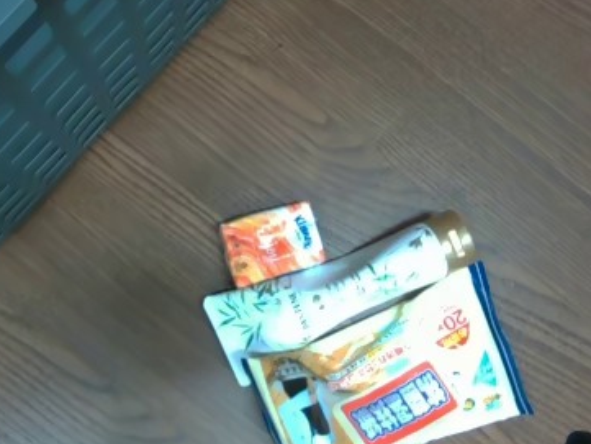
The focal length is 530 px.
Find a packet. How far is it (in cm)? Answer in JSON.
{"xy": [406, 379], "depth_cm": 42.1}
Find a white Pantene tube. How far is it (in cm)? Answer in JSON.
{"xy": [269, 315], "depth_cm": 41.1}
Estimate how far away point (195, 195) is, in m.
0.440
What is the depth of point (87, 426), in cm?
42.8
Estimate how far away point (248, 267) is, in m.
0.414
